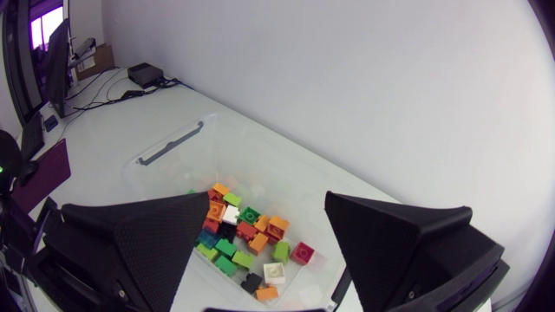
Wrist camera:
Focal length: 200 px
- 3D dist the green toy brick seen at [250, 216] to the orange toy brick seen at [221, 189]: 7.7 cm
